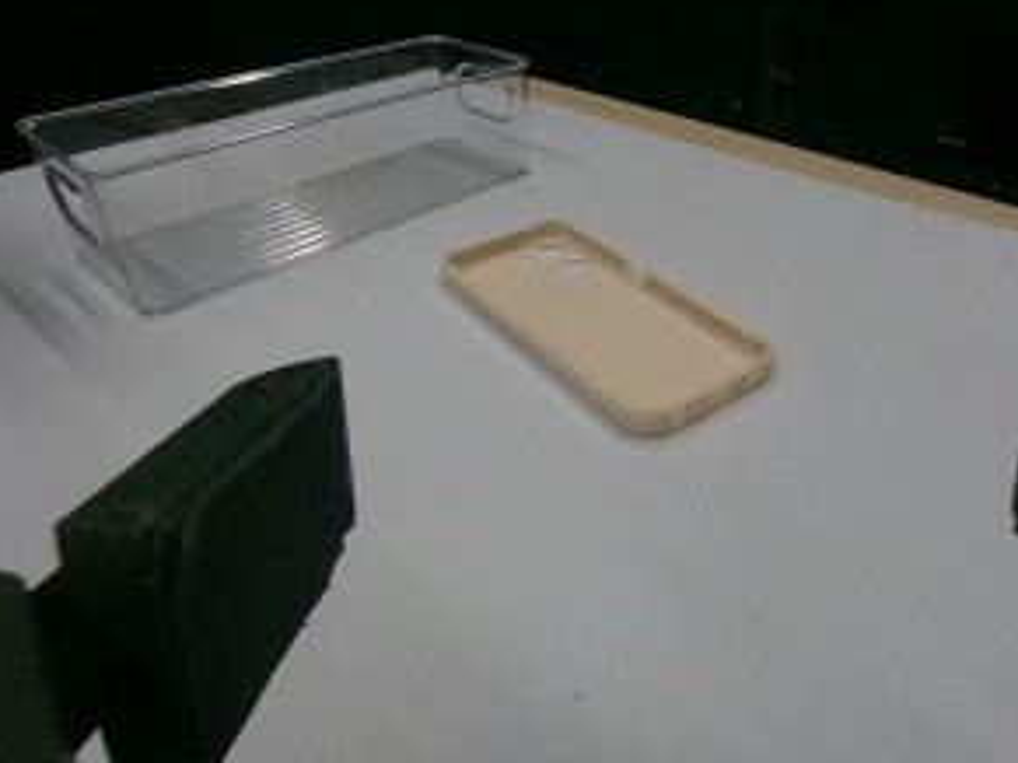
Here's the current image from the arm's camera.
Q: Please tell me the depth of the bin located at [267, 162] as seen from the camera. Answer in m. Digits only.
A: 0.381
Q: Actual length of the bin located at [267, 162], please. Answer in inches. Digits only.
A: 10.0
